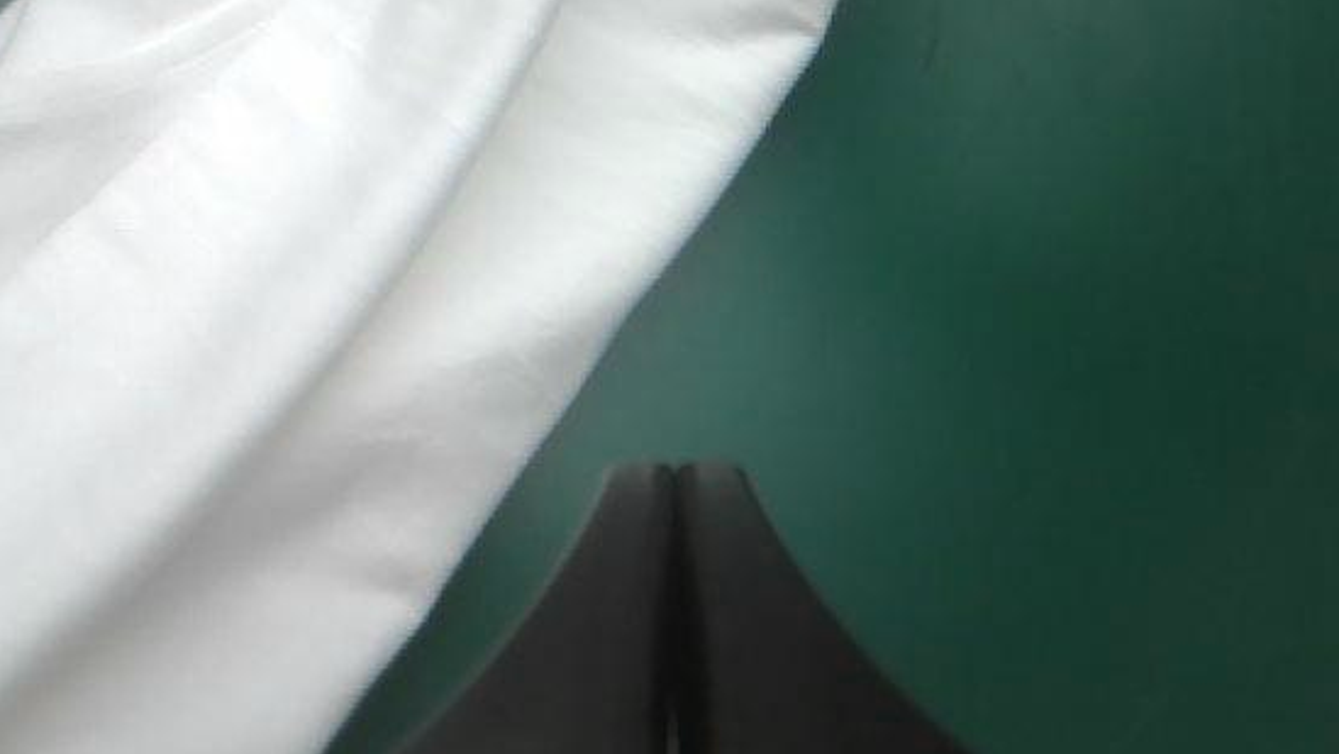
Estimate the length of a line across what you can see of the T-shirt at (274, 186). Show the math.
Actual size ≈ 14.2 cm
Opposite edges: (12, 3), (572, 394)
Size in the image = √((572 - 12)² + (394 - 3)²) = 683 px
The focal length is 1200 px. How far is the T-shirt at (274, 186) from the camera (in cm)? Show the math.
Distance from the camera = focal length × actual size / size in the image = 1200 × 14.2 / 683 = 24.9 cm
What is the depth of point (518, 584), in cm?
25.5
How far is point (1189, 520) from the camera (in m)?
0.299
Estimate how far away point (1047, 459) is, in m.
0.292
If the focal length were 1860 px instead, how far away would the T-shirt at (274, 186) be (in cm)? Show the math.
Distance from the camera = focal length × actual size / size in the image = 1860 × 14.2 / 683 = 38.7 cm
